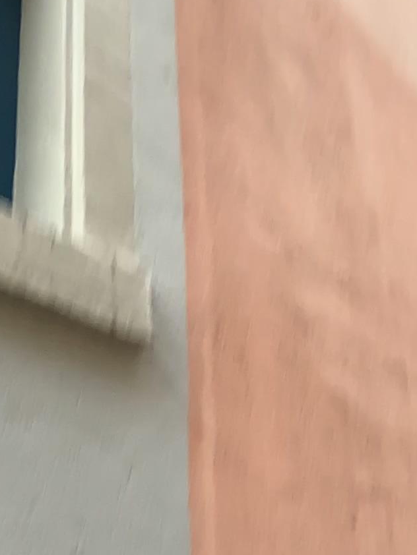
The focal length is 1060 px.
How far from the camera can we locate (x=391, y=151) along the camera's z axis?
3.16 metres

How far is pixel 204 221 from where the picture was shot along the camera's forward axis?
7.19 ft

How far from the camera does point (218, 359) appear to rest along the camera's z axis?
6.72 feet

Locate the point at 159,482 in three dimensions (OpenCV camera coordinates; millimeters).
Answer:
(-85, 352, 1803)

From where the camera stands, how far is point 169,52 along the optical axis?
2320 millimetres

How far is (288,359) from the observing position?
224 centimetres

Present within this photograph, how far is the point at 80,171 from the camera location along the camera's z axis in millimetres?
1974

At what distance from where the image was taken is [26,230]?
179cm

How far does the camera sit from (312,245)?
2519mm

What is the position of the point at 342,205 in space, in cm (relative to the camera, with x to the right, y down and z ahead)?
(34, -18, 273)

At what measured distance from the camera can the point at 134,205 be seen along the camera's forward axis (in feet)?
6.63
